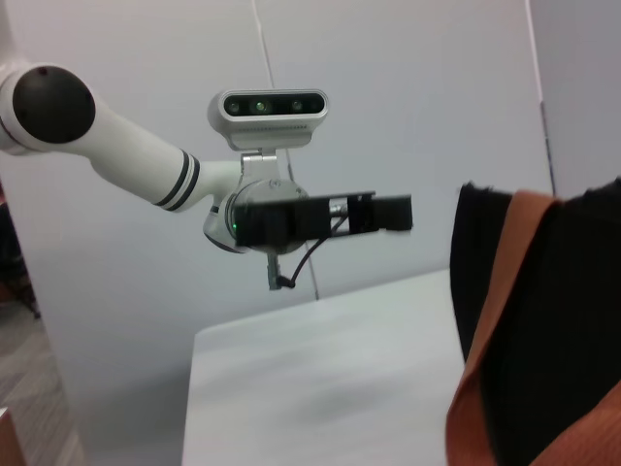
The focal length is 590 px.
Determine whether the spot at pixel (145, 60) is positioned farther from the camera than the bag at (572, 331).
Yes.

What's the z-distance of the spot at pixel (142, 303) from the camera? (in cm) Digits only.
86.4

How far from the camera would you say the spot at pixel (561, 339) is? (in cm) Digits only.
26.8

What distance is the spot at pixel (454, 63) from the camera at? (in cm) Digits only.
88.8

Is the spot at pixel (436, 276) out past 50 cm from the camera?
Yes.

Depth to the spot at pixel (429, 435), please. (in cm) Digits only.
45.1

